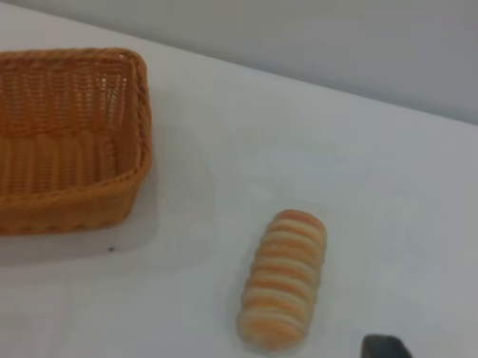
Q: distance the basket @ [46, 128] and the bread @ [279, 293]
Tell me briefly.
A: The real-world distance between the basket @ [46, 128] and the bread @ [279, 293] is approximately 31.8 centimeters.
Q: What gripper opening do I need for the bread? Tell me briefly.
A: Side to side, the width of the bread is about 6.1 centimeters.
Q: What's the distance from my viewpoint to the basket? Tell me briefly.
A: In this image, the depth of the basket is roughly 62.2 centimeters.
Q: i need the depth for the bread
Tell me briefly.
A: The estimated depth of the bread from the camera is 49.5 centimeters.
